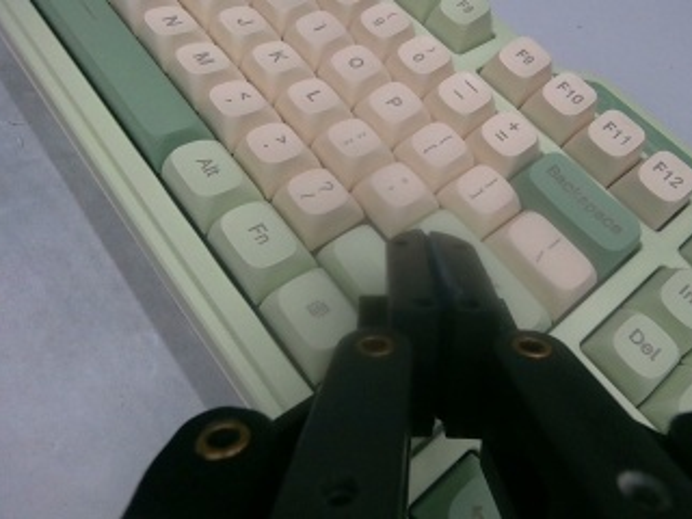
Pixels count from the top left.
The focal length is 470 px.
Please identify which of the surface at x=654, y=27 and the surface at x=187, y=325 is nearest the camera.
surface at x=187, y=325
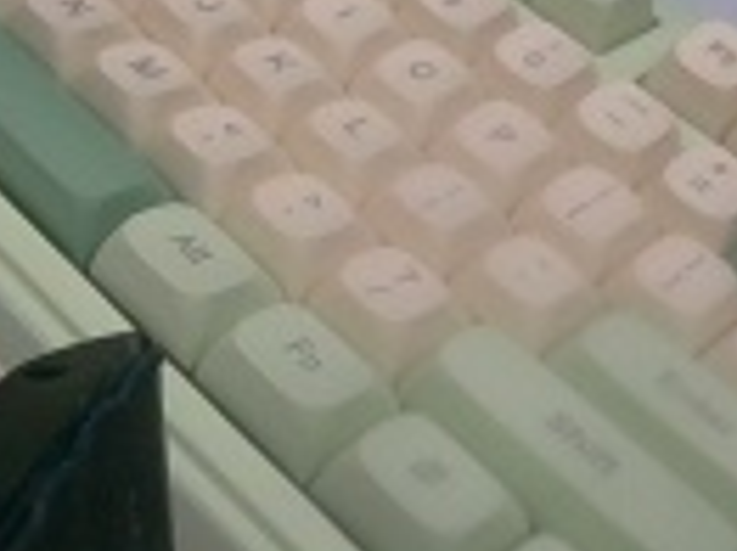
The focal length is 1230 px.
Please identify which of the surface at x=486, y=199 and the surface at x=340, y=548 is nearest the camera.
surface at x=340, y=548
